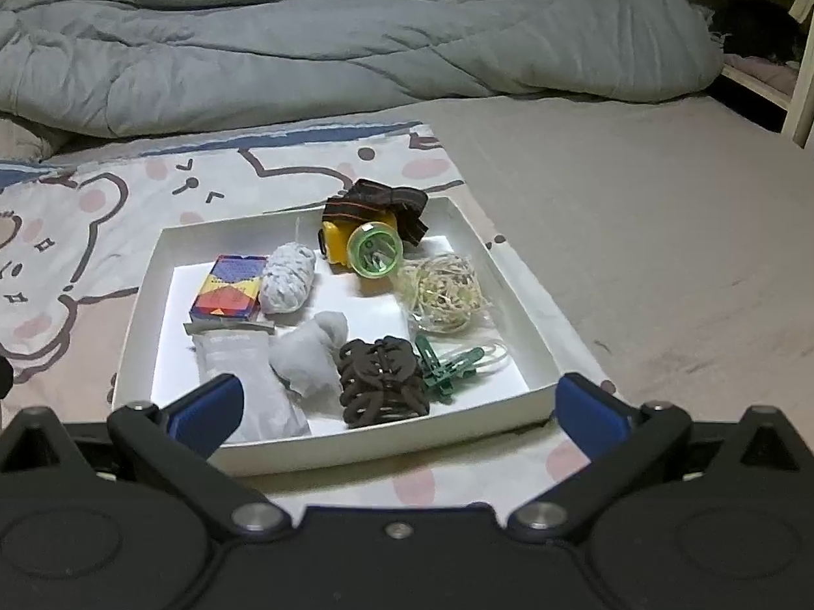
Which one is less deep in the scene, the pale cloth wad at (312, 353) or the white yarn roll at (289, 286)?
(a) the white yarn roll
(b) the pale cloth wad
b
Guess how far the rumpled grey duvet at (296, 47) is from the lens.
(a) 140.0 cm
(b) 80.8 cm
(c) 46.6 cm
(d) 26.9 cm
b
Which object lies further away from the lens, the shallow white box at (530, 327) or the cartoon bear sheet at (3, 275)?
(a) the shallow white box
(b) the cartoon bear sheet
b
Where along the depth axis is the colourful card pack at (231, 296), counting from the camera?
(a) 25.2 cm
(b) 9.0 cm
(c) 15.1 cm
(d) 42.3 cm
d
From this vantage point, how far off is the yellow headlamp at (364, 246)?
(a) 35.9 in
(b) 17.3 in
b
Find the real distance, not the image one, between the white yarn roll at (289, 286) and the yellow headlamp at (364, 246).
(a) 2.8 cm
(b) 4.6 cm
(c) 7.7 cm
c
